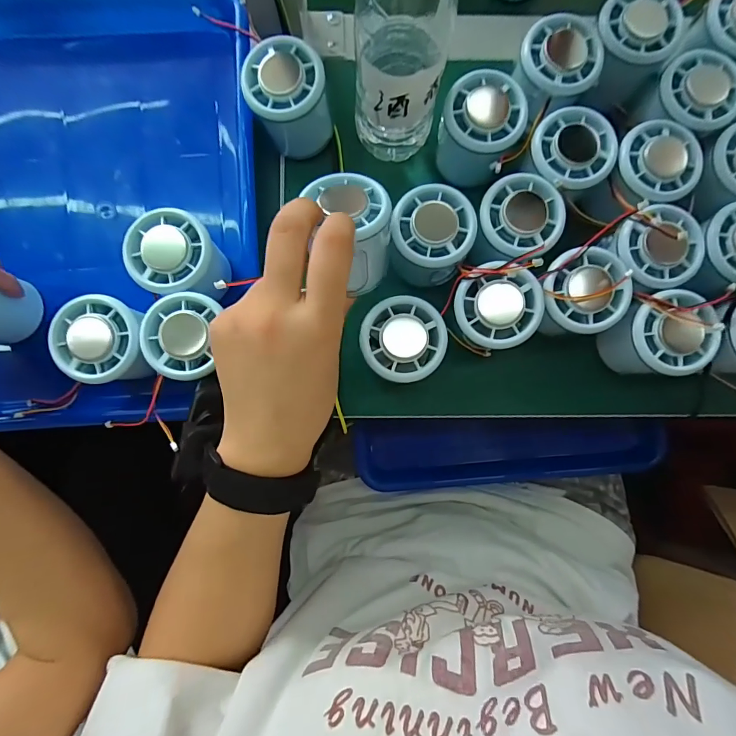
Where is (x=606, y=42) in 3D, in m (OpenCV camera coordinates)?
(0.167, -0.228, 0.290)

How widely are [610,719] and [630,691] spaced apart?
15 mm

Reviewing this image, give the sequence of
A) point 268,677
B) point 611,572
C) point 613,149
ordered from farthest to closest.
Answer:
point 611,572 → point 613,149 → point 268,677

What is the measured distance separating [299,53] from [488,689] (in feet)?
1.351

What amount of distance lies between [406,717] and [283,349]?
196mm

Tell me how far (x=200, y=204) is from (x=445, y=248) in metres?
0.201

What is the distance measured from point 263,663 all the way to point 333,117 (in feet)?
1.301

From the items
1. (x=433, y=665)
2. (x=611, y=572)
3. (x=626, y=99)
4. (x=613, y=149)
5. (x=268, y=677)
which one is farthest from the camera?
(x=611, y=572)

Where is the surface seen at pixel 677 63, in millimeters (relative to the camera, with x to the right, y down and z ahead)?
(216, -213, 289)

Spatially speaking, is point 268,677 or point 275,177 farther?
point 275,177

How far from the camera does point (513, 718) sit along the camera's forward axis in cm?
19.6

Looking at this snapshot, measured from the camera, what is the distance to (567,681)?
198mm

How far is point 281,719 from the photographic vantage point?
0.725 ft

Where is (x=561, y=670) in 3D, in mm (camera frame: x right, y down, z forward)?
(97, 152, 204)

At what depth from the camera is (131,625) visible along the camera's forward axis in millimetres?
307

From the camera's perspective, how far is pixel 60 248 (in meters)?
0.329

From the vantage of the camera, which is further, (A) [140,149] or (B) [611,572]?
(B) [611,572]

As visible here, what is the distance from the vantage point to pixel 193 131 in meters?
0.336

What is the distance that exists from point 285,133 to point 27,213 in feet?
0.700

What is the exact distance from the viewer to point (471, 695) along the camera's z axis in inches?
8.64

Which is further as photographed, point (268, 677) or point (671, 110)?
point (671, 110)

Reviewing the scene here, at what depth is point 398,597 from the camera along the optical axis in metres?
0.329

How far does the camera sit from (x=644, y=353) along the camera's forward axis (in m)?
0.277
